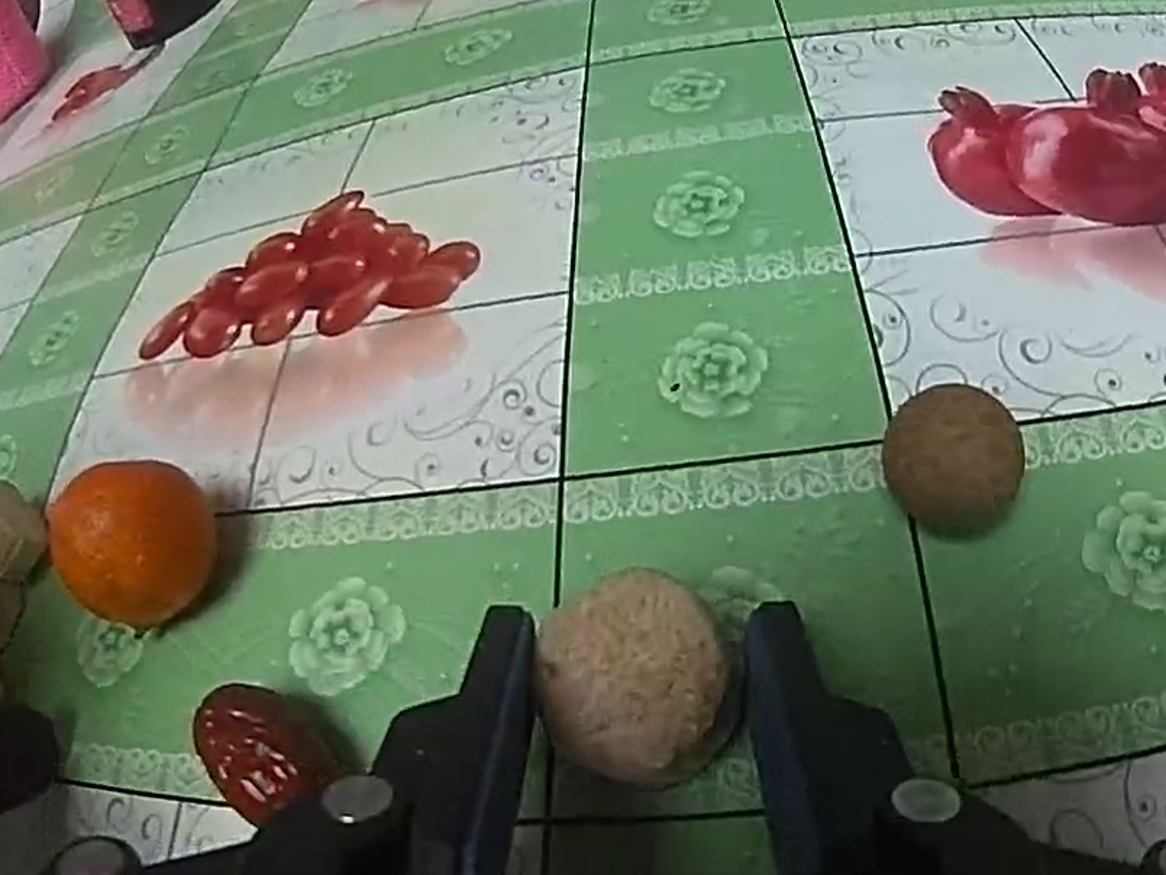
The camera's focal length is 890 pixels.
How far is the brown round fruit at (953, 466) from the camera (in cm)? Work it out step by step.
Real span ≈ 2.2 cm
Edge pixels: (953, 384), (953, 535)
Span in the image = 535 − 384 = 151 px
Depth = focal length × real span ÷ span in the image = 890 × 2.2 ÷ 151 = 13.0 cm
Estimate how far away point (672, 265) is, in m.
0.18
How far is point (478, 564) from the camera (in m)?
0.15
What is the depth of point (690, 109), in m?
0.22
